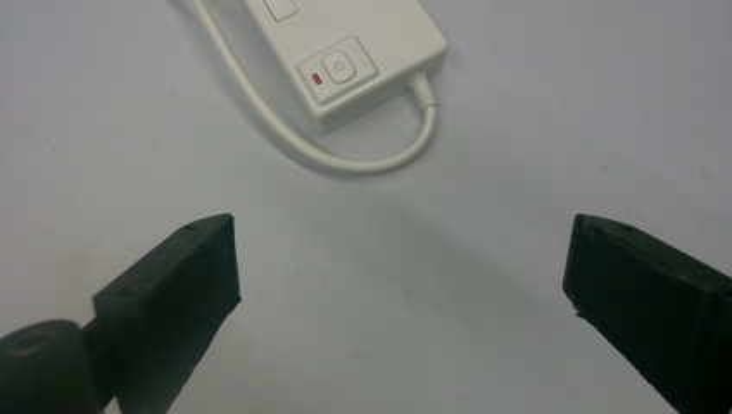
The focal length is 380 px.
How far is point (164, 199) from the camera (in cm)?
21.7
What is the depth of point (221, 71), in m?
0.234
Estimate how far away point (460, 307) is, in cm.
20.1
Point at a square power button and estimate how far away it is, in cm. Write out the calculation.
Location: (339, 68)
Endpoints: (309, 85), (367, 53)
Apparent span = sqrt((367 - 309)^2 + (85 - 53)^2) = 66 px
True span ≈ 3.6 cm
Depth = focal length * true span / apparent span = 380 * 3.6 / 66 = 20.7 cm
